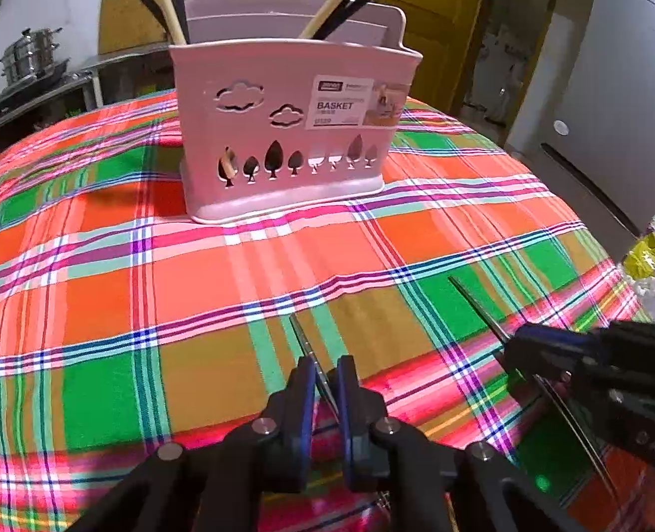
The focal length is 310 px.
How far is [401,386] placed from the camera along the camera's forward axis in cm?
12.5

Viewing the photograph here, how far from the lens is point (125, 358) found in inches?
4.47

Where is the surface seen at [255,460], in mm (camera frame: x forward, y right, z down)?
(65, -18, 49)

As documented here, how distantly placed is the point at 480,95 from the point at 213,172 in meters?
3.86

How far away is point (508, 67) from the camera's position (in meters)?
2.76

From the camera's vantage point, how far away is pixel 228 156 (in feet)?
0.52

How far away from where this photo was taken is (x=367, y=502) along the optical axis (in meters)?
0.09

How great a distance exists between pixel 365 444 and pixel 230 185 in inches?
6.14

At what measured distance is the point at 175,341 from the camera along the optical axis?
0.12 m

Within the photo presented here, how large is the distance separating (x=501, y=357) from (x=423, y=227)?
0.10 metres

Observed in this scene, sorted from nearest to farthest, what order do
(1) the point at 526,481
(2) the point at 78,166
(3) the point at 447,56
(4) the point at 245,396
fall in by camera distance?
(1) the point at 526,481
(4) the point at 245,396
(2) the point at 78,166
(3) the point at 447,56

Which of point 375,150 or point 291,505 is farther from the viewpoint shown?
point 375,150

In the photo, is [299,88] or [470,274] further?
[470,274]

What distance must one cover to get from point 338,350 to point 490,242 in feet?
0.48

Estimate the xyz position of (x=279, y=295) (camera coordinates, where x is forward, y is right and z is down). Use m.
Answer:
(0.150, -0.024, 0.014)

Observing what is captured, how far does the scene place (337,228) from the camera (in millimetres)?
188

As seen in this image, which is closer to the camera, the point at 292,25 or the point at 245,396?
the point at 245,396

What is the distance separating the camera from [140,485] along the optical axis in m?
0.05

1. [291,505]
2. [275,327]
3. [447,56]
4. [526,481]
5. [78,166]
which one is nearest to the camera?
[526,481]

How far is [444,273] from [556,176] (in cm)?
100.8

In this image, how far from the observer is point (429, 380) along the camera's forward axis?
129mm

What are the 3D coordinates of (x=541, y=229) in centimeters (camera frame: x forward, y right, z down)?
(22.7, 19.2, -3.6)

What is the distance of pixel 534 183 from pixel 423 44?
5.106 ft
